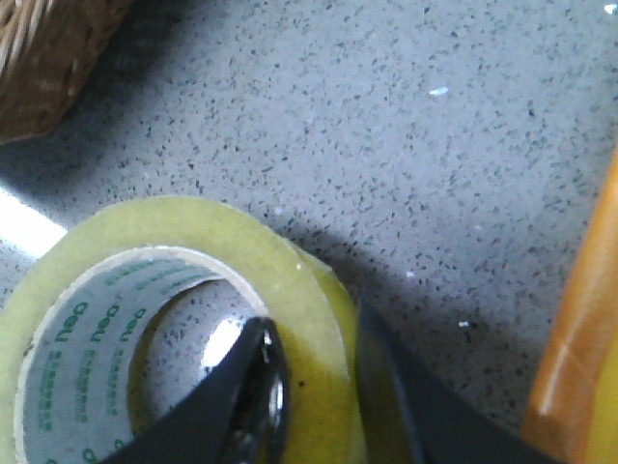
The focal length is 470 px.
If only the right half of the picture were kept, would the tape at [82, 309] be cropped out?
Yes.
Would panning the wrist camera slightly left bring the tape at [82, 309] nearer the image centre?
Yes.
If you ran np.fliplr on the photo, which side would the yellow wicker basket at [52, 39] appear on, right or left?
Right.
